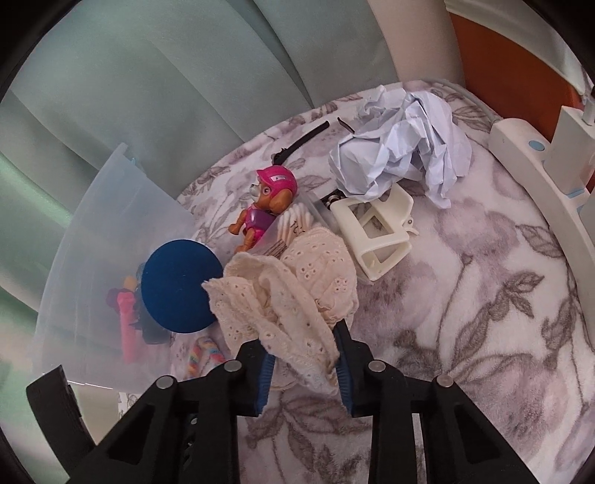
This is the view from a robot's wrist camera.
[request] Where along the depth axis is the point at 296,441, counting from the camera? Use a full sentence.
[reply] The range from the camera to the point at 296,441 is 12 centimetres.
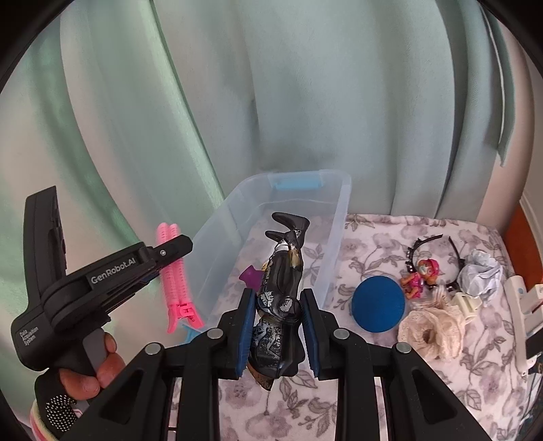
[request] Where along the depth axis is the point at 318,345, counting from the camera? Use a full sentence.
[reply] The range from the camera to the point at 318,345 is 7 centimetres.
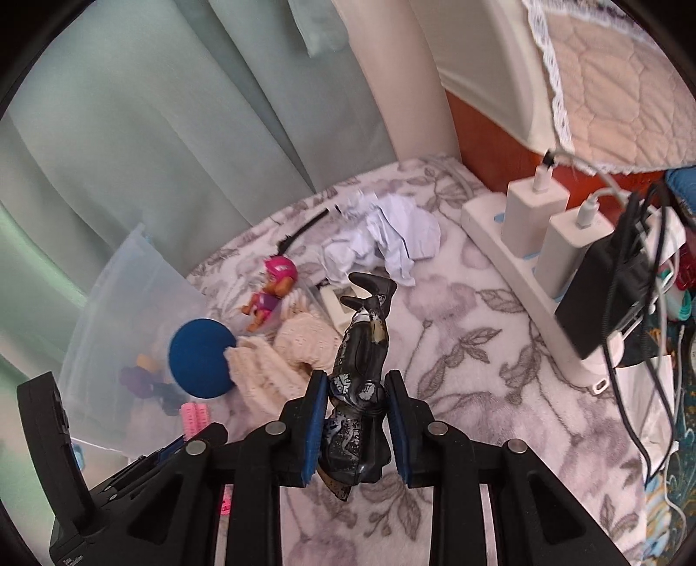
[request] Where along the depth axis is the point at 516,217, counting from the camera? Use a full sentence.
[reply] The range from the camera to the point at 516,217 is 15 centimetres.
